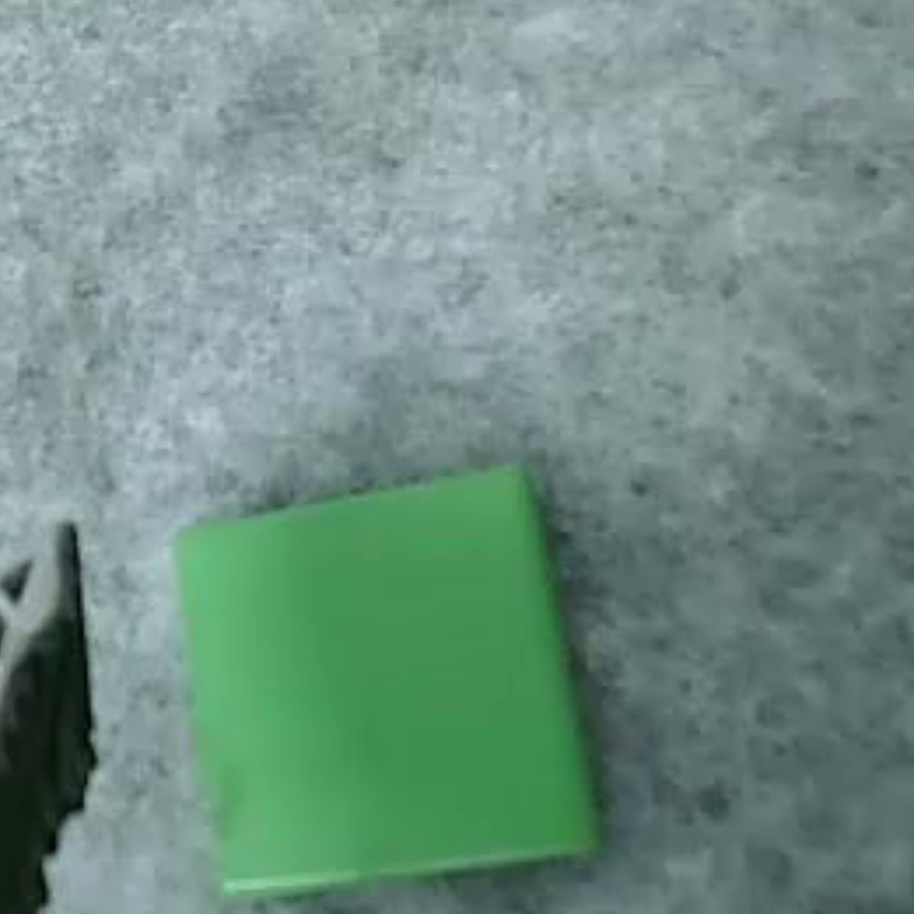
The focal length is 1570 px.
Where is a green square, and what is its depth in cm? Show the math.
Location: (379, 677)
Edges: (343, 499), (416, 877)
Size in the image = sqrt((416 - 343)^2 + (877 - 499)^2) = 385 px
Physical size ≈ 3.5 cm
Depth = focal length * physical size / size in the image = 1570 * 3.5 / 385 = 14.3 cm
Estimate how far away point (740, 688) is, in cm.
14.4
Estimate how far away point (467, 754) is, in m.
0.142
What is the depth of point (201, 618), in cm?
15.2
